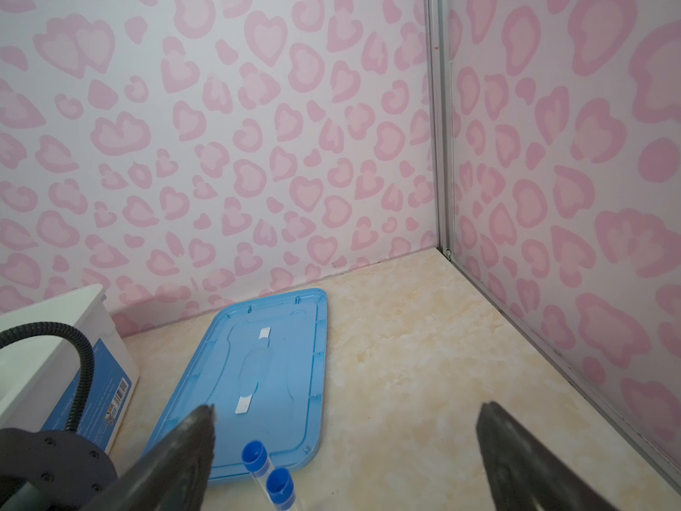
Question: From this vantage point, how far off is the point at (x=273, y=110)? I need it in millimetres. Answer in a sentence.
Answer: The camera sees the point at (x=273, y=110) at a depth of 551 millimetres.

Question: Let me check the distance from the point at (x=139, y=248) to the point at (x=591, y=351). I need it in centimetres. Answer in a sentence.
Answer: The vector from the point at (x=139, y=248) to the point at (x=591, y=351) has a length of 81.2 centimetres.

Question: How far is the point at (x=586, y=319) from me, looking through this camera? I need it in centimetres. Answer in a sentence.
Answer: The z-distance from the camera to the point at (x=586, y=319) is 37.7 centimetres.

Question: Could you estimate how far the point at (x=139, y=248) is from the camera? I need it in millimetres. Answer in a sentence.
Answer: The distance from the camera to the point at (x=139, y=248) is 616 millimetres.

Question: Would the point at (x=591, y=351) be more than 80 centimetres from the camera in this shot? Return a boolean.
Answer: false

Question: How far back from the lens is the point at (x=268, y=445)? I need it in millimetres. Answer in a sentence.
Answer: In camera coordinates, the point at (x=268, y=445) has a depth of 364 millimetres.

